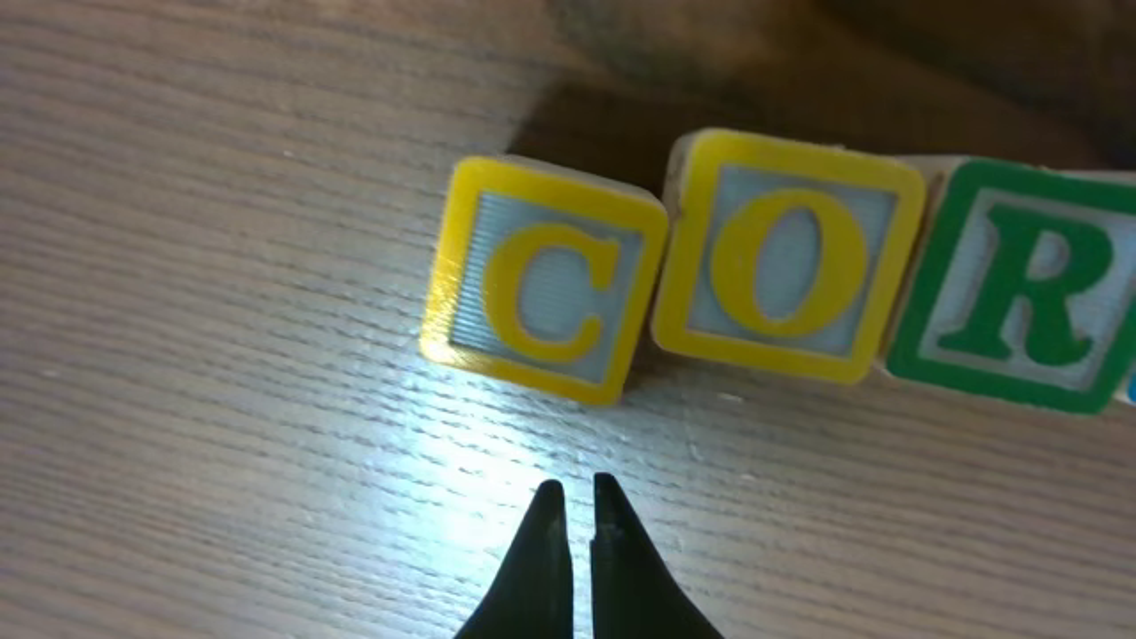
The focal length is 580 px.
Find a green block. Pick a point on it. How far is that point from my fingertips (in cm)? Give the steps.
Where the fingertips would meet: pixel (561, 528), depth ≈ 9.5 cm
Green block: pixel (1016, 331), depth ≈ 7.4 cm
Forward = object depth - fingertip depth = 7.4 - 9.5 = -2.1 cm
Right of the fingertips ≈ 5.9 cm
Down from the fingertips ≈ -3.3 cm
Distance = √(forward² + right² + down²) = √((-2.1)² + 5.9² + (-3.3)²) = 7.1 cm
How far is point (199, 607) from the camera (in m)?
0.137
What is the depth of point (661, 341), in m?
0.079
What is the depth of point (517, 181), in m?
0.075
